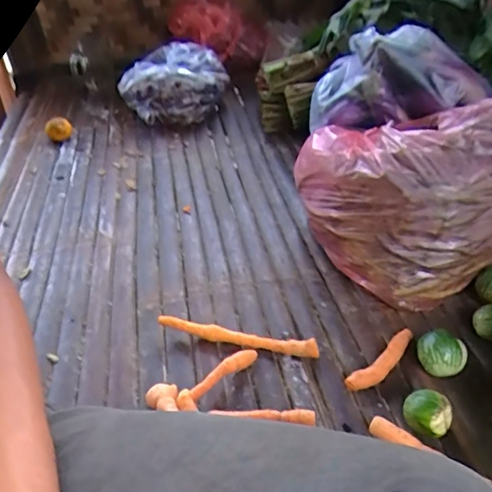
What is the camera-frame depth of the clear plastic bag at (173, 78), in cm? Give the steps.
Edge pixels: (118, 81), (229, 81)
Actual span across the line of sight ≈ 23.9 cm
Span in pixels = 229 - 118 = 111 px
Focal length ≈ 500 px
Distance = focal length × actual span / span in pixels = 500 × 23.9 / 111 = 107.7 cm
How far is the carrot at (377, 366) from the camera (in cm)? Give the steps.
Edge pixels: (350, 390), (412, 335)
Actual span across the line of sight ≈ 8.3 cm
Span in pixels = √((412 - 350)² + (390 - 335)²) = 83 px
Distance = focal length × actual span / span in pixels = 500 × 8.3 / 83 = 50.0 cm
